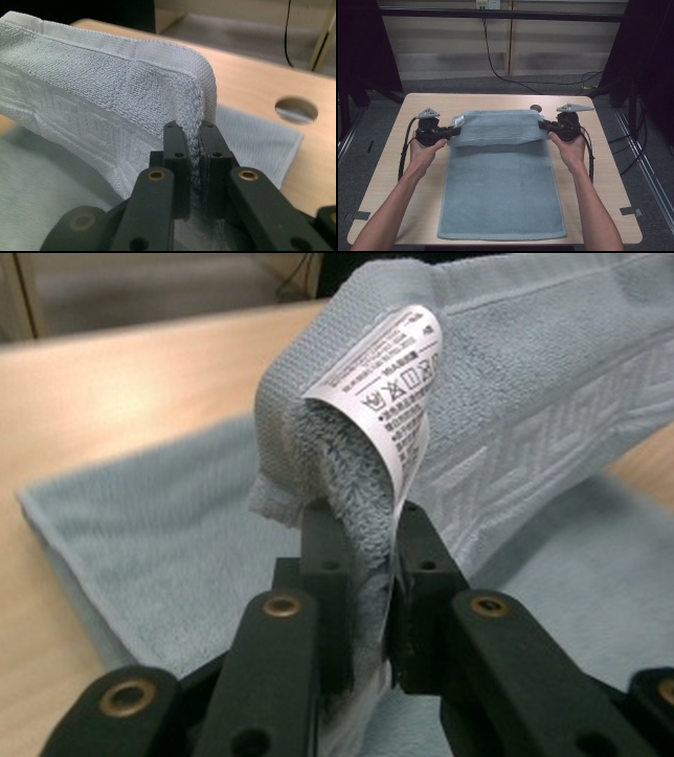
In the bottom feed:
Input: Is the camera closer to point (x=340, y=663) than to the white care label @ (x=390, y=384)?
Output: Yep.
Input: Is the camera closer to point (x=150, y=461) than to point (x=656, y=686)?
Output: Nope.
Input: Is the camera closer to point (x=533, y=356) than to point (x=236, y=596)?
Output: Yep.
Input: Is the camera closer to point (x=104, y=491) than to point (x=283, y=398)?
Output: Nope.
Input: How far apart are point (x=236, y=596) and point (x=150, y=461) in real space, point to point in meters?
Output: I'd say 0.098 m.
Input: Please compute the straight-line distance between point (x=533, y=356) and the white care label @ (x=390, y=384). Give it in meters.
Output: Straight line: 0.107 m.
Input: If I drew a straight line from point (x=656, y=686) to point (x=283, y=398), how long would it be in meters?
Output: Somewhere around 0.089 m.
